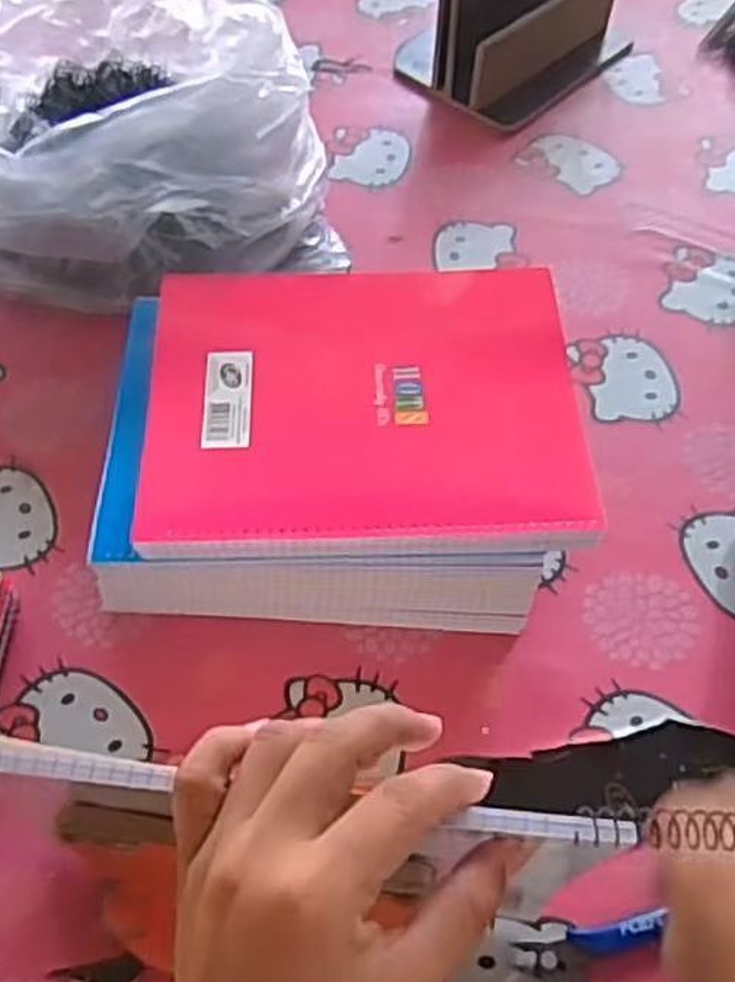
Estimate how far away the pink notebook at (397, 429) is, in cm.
54.2
